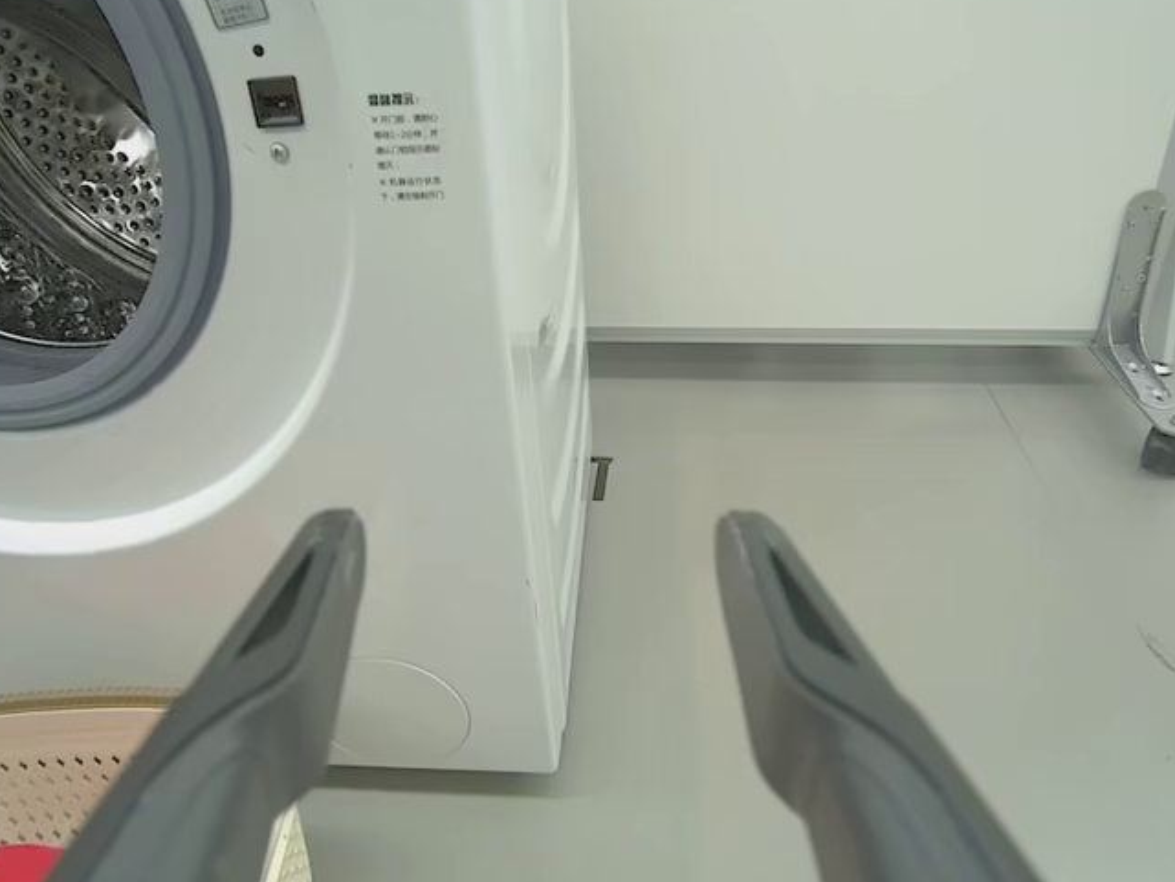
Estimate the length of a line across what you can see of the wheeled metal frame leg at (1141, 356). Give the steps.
Actual span ≈ 25.6 cm
Edges: (1121, 223), (1160, 473)
Span in the image = sqrt((1160 - 1121)^2 + (473 - 223)^2) = 253 px
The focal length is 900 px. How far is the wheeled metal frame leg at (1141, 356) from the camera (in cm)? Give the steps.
Distance = focal length * actual span / span in the image = 900 * 25.6 / 253 = 91.1 cm
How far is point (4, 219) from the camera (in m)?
0.745
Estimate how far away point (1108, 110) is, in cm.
83.0
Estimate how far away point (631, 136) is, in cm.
92.0
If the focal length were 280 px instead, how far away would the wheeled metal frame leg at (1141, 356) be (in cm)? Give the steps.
Distance = focal length * actual span / span in the image = 280 * 25.6 / 253 = 28.3 cm
